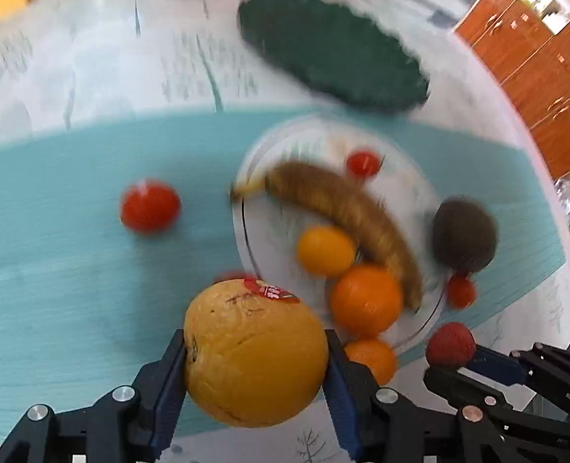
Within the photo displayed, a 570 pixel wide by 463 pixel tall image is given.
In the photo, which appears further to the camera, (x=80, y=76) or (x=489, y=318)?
(x=489, y=318)

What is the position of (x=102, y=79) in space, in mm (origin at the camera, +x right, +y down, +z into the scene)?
(-158, -144, 211)

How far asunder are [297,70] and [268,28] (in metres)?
0.058

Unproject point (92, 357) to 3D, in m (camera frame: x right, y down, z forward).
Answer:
(-0.114, 0.073, 0.141)

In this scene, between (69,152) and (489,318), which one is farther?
(489,318)

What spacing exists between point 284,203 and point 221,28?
23.1 centimetres

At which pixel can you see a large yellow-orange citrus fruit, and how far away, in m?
(255, 361), 0.086 m

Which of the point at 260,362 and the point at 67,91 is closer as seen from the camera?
the point at 260,362

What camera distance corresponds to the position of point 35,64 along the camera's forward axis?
19.5 centimetres

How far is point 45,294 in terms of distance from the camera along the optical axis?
5.60 inches

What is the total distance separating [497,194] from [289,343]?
15.56 inches

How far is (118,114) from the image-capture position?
203mm

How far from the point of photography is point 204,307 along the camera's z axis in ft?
0.320

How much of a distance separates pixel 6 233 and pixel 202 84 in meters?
0.202

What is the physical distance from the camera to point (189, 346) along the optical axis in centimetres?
9.3

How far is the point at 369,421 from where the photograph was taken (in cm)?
6.8

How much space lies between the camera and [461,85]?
43.4cm

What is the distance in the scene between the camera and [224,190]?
0.207 m
